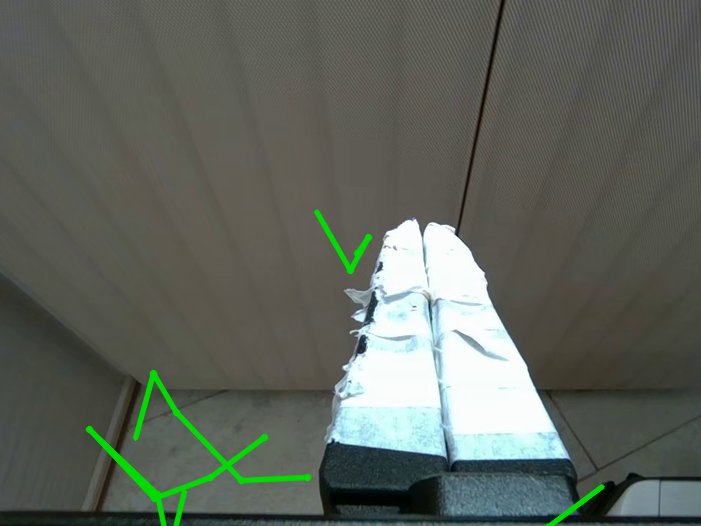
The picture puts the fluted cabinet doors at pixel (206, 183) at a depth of 13.8 inches.
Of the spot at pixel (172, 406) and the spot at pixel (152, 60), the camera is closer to the spot at pixel (152, 60).
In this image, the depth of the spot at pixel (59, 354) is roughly 24.3 inches.
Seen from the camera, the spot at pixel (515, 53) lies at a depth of 10.0 inches.
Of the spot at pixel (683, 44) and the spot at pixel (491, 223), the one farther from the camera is the spot at pixel (491, 223).
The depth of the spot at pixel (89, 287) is 19.2 inches.
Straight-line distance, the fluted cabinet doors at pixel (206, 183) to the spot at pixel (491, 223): 8.6 inches.
